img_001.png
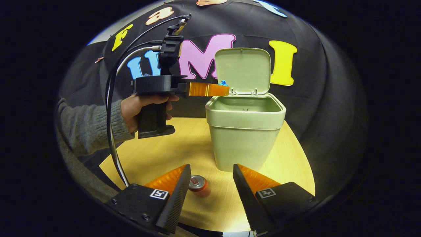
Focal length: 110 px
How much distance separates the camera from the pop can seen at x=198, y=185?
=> 0.211 metres
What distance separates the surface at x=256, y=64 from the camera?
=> 0.279 metres
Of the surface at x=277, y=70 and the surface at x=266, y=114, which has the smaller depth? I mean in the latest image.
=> the surface at x=266, y=114
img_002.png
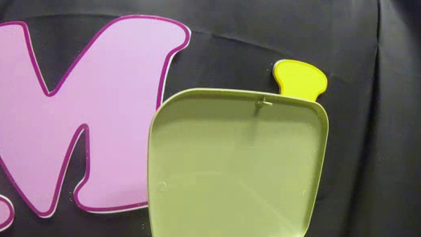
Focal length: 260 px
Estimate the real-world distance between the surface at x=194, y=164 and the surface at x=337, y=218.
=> 0.640 metres
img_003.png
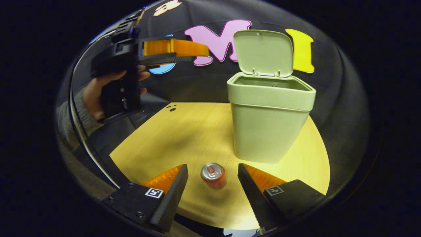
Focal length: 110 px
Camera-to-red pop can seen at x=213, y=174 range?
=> 0.198 metres
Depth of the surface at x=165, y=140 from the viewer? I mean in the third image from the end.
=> 0.570 metres
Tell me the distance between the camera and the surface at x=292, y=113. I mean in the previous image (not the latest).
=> 0.251 metres
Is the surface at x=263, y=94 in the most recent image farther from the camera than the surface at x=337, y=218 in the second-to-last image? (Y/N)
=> N
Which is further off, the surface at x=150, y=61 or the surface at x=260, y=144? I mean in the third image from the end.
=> the surface at x=150, y=61
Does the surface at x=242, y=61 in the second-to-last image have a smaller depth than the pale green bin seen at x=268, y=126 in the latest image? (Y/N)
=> N
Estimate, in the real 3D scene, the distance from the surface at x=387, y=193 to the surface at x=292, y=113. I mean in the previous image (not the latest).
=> 0.648 metres
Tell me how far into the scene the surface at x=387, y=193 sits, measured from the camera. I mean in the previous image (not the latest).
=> 0.627 metres
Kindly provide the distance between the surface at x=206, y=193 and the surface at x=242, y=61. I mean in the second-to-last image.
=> 0.318 metres
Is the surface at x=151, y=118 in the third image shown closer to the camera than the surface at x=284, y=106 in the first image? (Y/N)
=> N
